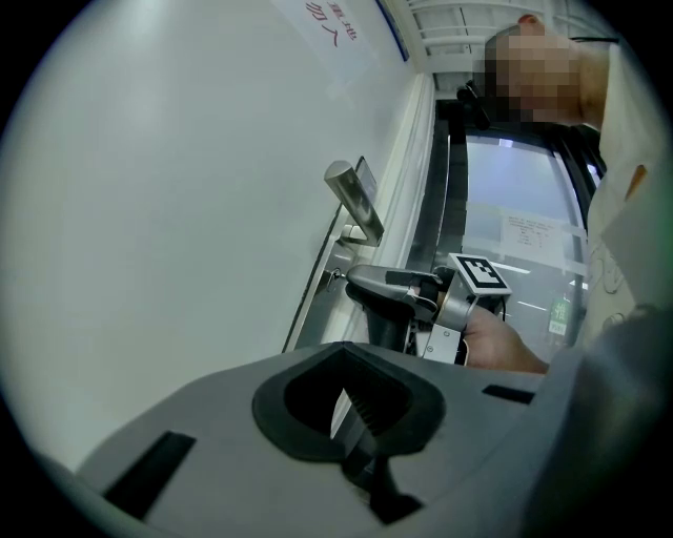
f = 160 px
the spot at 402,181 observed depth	311 mm
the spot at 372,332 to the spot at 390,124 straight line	443 mm
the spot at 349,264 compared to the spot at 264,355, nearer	The spot at 264,355
